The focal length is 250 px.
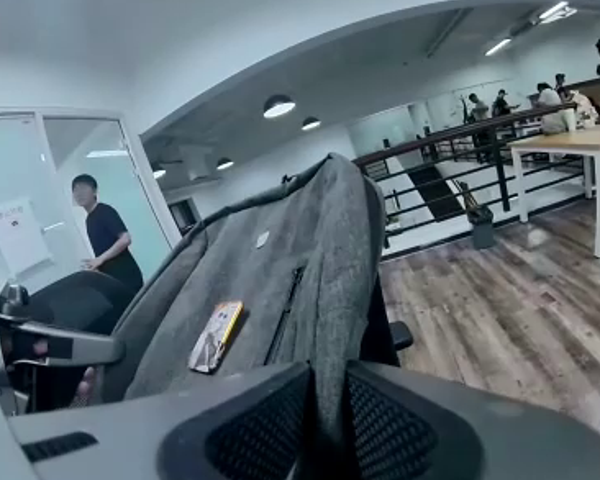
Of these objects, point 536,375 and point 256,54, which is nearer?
point 536,375

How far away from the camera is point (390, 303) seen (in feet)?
5.44

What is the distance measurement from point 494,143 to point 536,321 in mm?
1754

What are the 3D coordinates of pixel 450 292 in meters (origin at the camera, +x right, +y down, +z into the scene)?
(1.014, 0.359, 1.473)

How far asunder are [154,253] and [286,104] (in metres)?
2.94

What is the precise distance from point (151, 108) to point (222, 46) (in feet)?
3.43

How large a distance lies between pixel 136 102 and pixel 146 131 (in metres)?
0.39

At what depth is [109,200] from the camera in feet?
6.73

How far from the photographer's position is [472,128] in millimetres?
1872

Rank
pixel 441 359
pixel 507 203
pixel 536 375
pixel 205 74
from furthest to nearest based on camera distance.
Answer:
pixel 205 74
pixel 507 203
pixel 441 359
pixel 536 375

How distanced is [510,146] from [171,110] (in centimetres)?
337.2

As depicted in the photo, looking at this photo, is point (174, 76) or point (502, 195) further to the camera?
point (174, 76)

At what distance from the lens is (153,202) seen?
100.44 inches

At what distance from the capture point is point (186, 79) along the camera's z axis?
7.363 ft

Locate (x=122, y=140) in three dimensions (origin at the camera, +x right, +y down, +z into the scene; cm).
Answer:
(-193.1, -106.7, 230.3)

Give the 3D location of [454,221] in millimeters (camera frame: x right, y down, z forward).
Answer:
(1611, -196, 2277)

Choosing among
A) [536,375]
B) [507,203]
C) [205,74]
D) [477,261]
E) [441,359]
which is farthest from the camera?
[205,74]

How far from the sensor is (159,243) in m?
2.53

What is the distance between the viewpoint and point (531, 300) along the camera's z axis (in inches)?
40.92

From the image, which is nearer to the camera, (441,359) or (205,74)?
(441,359)

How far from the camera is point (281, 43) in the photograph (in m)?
1.95

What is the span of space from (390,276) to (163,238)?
2.39 metres

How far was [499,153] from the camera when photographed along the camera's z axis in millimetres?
1834
